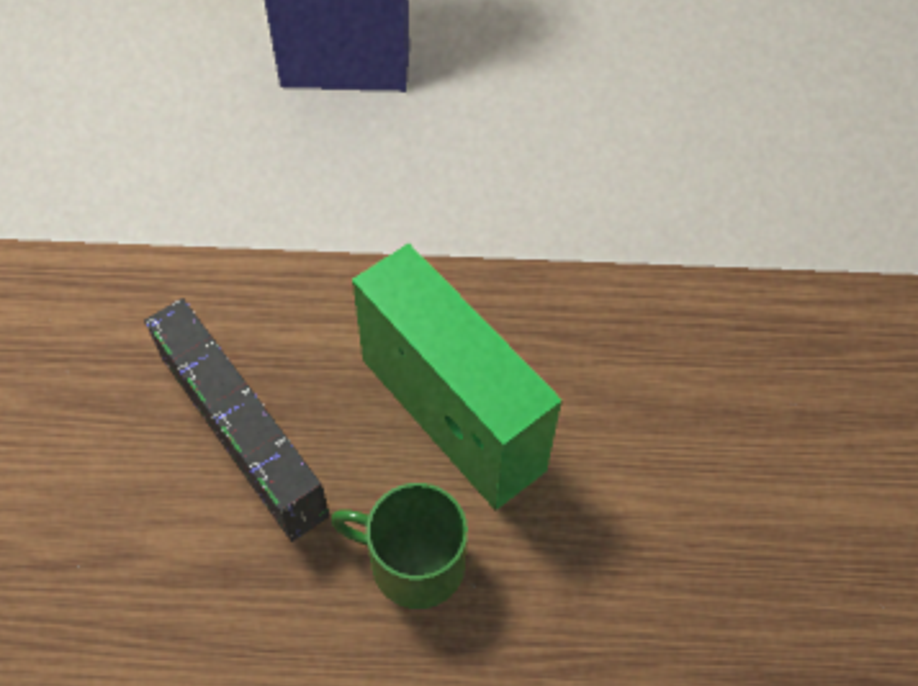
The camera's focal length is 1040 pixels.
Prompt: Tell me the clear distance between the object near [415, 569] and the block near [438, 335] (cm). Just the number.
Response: 4.3

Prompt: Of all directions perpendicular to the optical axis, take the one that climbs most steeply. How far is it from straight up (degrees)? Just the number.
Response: 60

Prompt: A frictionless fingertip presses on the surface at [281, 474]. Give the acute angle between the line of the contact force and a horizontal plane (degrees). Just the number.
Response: 90

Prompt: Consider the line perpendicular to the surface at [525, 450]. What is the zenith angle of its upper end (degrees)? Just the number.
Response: 90

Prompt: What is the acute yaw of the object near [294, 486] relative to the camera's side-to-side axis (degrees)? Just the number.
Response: 52

